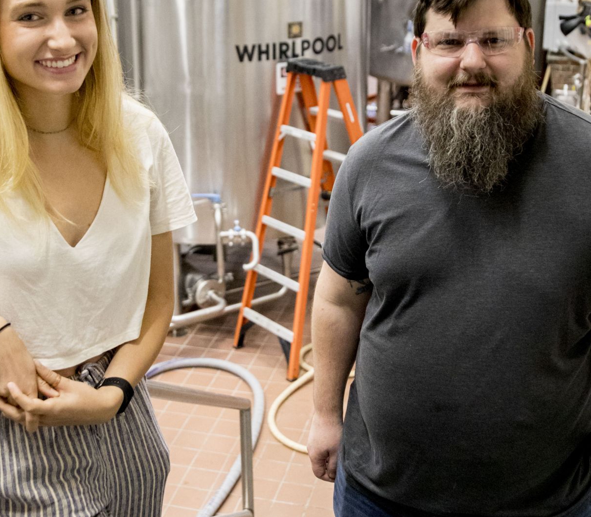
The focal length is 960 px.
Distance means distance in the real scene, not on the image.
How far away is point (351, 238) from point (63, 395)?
0.62m

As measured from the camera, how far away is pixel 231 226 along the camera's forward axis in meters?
5.01

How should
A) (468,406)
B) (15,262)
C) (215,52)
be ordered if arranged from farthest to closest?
1. (215,52)
2. (468,406)
3. (15,262)

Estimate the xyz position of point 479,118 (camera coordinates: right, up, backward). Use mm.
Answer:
(309, 236, -1610)

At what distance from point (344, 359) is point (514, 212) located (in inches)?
19.6

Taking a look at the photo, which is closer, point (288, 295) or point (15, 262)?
point (15, 262)

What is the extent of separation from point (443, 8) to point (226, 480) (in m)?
2.48

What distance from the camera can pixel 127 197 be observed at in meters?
1.51

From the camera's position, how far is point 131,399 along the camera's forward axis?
1587 mm

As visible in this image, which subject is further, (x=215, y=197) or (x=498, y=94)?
(x=215, y=197)

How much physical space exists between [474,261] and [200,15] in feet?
10.9

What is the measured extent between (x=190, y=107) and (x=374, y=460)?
3210 millimetres

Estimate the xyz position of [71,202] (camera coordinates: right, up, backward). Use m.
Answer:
(-0.34, 0.09, -1.46)

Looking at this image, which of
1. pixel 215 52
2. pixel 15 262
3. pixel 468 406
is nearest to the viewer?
pixel 15 262

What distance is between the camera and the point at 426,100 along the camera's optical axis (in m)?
1.70

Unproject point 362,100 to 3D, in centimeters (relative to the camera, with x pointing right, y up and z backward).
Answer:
(39, 92, -551)

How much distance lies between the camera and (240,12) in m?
4.65

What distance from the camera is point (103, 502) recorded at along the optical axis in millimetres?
1490

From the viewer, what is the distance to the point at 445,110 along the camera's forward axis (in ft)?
5.43

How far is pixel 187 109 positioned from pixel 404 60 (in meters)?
3.26

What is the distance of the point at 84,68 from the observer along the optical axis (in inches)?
56.2

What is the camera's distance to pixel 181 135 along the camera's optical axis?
189 inches

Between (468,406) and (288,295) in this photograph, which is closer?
(468,406)
